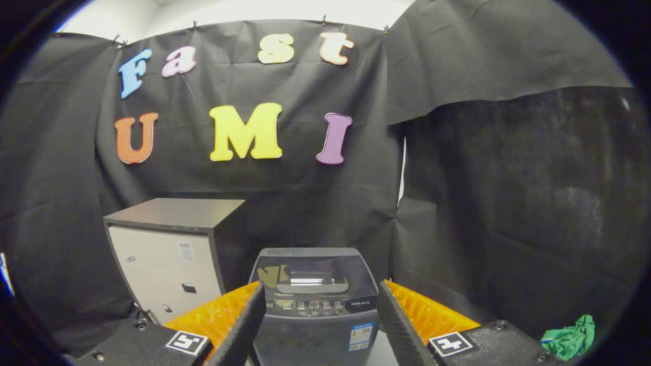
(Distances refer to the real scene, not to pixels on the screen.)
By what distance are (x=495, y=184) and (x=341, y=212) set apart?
78.4cm

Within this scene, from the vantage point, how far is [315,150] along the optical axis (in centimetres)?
111.6

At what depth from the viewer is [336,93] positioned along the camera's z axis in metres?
1.088

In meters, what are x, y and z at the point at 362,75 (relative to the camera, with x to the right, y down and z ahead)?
(0.192, -0.662, 1.074)

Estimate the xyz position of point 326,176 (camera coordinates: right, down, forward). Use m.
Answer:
(0.007, -0.039, 1.149)

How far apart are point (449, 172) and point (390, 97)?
1.707ft

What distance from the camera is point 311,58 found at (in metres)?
1.031

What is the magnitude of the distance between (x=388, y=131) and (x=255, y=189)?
0.736 meters

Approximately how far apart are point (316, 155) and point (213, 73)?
2.481ft

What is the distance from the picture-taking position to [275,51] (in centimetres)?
98.8

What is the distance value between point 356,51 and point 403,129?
1.909 ft

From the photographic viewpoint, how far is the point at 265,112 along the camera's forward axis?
3.398ft

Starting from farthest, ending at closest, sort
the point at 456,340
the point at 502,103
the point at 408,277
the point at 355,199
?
the point at 355,199, the point at 408,277, the point at 502,103, the point at 456,340

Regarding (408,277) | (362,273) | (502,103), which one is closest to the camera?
(502,103)

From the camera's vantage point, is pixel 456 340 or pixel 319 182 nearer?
pixel 456 340

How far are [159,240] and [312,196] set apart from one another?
0.801 m

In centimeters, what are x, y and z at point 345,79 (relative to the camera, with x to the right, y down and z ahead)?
(10.6, -63.0, 108.4)

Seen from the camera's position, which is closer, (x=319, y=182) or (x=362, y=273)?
(x=362, y=273)

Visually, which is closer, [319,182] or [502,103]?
[502,103]

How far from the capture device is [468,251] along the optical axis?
67.7cm

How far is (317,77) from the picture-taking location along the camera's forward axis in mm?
1044

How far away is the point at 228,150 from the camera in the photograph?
40.58 inches

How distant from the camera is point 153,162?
3.126 feet
